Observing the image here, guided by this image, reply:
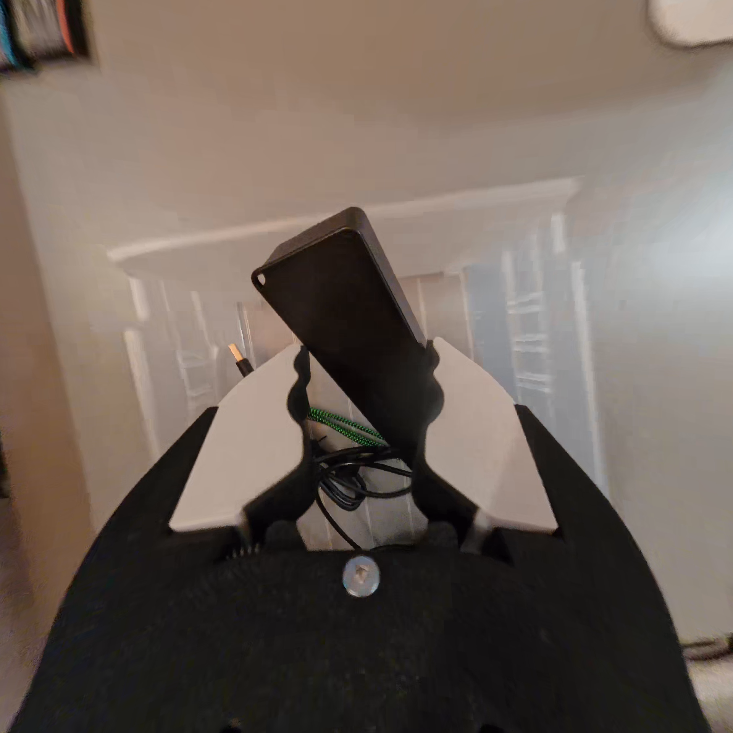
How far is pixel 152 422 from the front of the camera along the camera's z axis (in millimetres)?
247

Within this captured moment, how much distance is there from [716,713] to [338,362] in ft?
1.72

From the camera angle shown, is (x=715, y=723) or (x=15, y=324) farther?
(x=715, y=723)

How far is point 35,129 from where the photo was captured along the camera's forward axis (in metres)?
0.23

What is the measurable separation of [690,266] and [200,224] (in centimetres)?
38.6

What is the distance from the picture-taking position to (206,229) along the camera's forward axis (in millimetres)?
236

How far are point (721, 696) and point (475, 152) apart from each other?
55.9cm

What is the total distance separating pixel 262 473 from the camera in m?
0.07

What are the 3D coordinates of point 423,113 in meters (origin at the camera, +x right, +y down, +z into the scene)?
(0.043, -0.191, 0.232)

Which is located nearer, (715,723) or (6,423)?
(6,423)

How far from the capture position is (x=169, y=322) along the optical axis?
0.790 feet

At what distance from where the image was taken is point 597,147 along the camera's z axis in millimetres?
236

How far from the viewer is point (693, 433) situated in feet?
0.83

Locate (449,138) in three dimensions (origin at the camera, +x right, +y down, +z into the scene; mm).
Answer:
(64, -174, 234)

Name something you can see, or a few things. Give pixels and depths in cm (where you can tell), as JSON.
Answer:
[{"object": "thin black cable", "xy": [349, 480]}, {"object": "clear plastic bin", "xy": [535, 317]}, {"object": "green braided cable", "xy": [328, 415]}, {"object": "black rectangular USB hub", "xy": [341, 309], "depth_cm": 11.5}, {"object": "gold USB plug", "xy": [238, 357], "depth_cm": 22.4}]

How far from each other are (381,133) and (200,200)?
14.6cm

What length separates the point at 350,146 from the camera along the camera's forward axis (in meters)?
0.23

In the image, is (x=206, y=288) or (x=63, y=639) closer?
(x=63, y=639)
